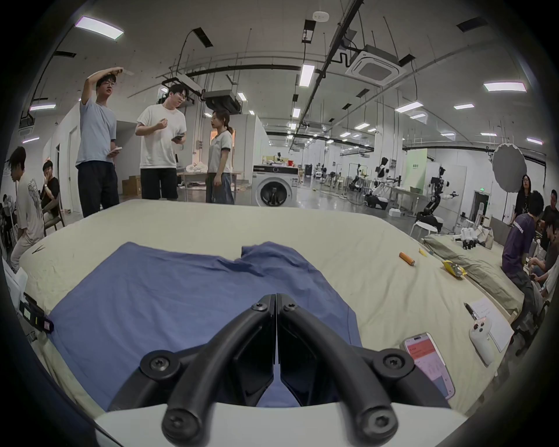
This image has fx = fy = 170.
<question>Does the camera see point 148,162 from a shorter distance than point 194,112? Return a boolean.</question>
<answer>true</answer>
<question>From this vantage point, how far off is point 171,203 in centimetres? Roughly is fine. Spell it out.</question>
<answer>ninety-seven centimetres</answer>
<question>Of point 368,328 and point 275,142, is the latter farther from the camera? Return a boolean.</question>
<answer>true</answer>
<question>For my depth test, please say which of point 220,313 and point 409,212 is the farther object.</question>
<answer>point 409,212</answer>
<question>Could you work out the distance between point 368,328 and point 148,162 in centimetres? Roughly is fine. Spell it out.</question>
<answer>one hundred seventy-five centimetres</answer>
